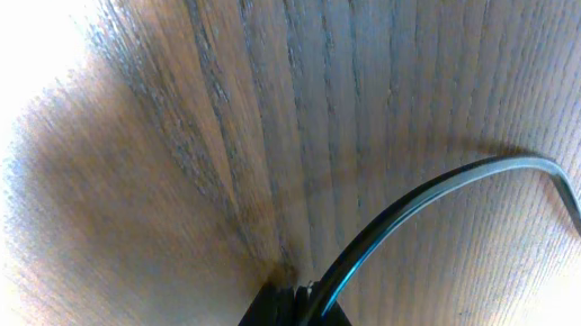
### closest to cam between point column 265, row 282 and point column 133, row 160?
point column 133, row 160

### closest to cam between point column 28, row 223 and point column 440, row 83?
point column 28, row 223

### How much is the distance from point column 422, row 64 to point column 440, row 83? Give it in millimeters. Number only.
8

### What is the distance between the camera and point column 78, row 224? Give it in millimeters. Number only.
64

### depth of point column 422, row 64
Give it in millimeters. Number only.
77

### Work out how far point column 324, row 3 is from the camera's viewpoint. Give it in millimeters. Number only.
62

